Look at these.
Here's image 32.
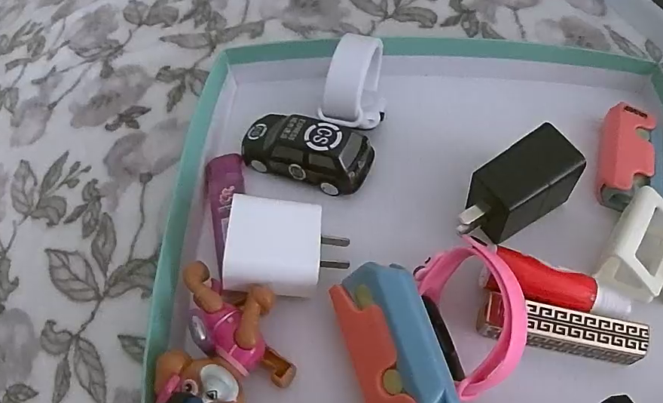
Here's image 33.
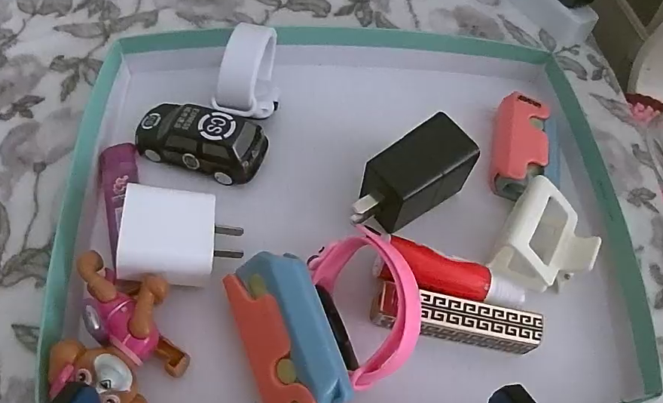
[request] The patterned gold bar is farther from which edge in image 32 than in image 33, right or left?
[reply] left
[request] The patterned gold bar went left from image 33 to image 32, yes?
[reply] no
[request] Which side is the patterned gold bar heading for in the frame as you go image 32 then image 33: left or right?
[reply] left
